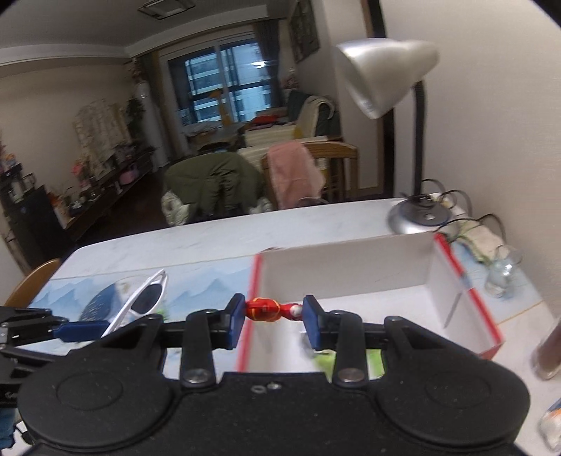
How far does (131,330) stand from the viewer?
3.10 inches

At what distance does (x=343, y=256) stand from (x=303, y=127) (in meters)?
2.144

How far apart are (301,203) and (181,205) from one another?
0.655m

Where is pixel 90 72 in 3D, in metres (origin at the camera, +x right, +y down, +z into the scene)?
(-2.858, -2.602, 2.653)

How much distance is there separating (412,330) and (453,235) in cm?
51.5

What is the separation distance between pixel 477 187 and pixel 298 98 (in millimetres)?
3258

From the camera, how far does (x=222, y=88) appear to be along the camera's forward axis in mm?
4218

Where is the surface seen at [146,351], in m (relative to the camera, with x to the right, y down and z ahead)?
(-0.037, 0.032, 0.064)

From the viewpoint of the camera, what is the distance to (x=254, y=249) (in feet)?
1.921

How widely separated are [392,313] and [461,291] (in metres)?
0.125

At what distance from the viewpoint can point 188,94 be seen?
425.4 centimetres

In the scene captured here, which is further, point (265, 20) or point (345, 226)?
point (265, 20)

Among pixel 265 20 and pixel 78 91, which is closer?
pixel 78 91

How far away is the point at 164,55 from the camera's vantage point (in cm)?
371.9

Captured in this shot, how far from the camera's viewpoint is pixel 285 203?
1.243 meters

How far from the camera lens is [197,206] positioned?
1404 millimetres

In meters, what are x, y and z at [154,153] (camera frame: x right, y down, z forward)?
(-2.241, -1.592, 4.298)

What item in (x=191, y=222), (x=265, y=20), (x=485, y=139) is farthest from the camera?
(x=265, y=20)

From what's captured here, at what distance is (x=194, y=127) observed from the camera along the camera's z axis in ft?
10.506

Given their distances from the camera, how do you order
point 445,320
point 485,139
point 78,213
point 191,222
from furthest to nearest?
point 78,213 → point 191,222 → point 485,139 → point 445,320

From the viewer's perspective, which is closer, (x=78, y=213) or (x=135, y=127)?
(x=78, y=213)

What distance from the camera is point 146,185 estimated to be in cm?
388.3

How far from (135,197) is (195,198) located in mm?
2786
